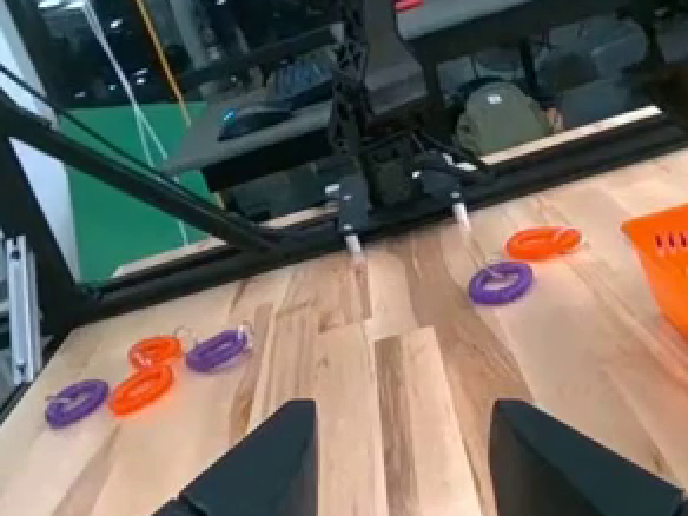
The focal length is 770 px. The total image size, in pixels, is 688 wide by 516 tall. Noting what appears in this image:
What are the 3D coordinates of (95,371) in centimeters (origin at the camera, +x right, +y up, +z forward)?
(-21.3, -9.7, 65.4)

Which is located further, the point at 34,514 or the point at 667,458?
the point at 34,514

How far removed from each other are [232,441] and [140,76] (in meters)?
2.944

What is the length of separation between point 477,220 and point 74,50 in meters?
2.820

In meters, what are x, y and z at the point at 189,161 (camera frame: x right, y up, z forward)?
(-0.219, 0.135, 1.099)

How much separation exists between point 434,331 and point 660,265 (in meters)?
0.164

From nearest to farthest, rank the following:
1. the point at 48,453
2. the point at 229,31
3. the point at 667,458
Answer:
the point at 667,458
the point at 48,453
the point at 229,31

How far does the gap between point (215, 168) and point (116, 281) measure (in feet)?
1.021

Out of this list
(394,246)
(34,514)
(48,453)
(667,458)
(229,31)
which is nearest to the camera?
(667,458)

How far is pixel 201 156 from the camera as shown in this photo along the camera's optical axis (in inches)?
43.54

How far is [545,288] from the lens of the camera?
53.9 cm

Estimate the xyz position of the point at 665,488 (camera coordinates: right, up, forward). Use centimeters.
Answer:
(3.2, -2.3, 7.5)

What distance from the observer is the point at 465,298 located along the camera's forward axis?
56.3 centimetres

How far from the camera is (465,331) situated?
1.691 feet

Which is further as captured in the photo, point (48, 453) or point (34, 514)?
point (48, 453)

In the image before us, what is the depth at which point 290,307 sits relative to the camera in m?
0.654

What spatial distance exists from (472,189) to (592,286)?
253mm

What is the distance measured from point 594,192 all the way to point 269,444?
0.645 metres

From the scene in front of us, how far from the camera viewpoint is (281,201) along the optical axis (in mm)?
1072

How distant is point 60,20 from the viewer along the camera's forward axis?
308.6 cm

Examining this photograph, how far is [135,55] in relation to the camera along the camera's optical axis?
10.366 feet

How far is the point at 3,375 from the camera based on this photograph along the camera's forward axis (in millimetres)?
761

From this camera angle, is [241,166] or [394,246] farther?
[241,166]
